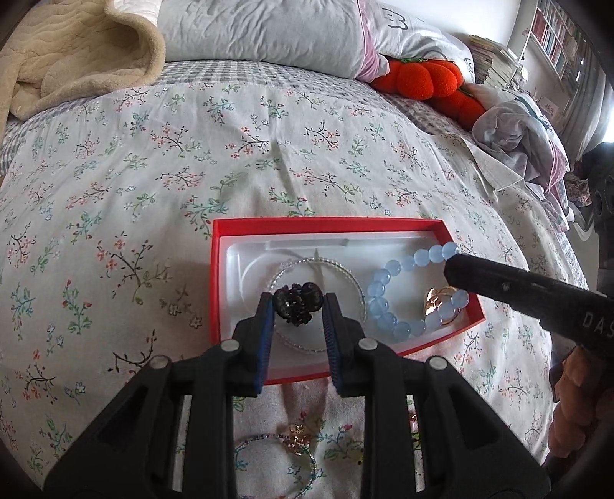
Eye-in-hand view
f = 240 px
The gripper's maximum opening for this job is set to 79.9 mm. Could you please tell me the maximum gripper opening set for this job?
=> 79.9 mm
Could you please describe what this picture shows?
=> A black gripper is positioned over a red-rimmed white box holding beaded bracelets and a dark beaded item, on a bed with a floral cover, with pillows and a bookshelf in the background.
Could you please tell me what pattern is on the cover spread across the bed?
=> It has small floral sprigs with green and red details on a pale background.
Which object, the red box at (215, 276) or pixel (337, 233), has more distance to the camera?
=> Pixel (337, 233).
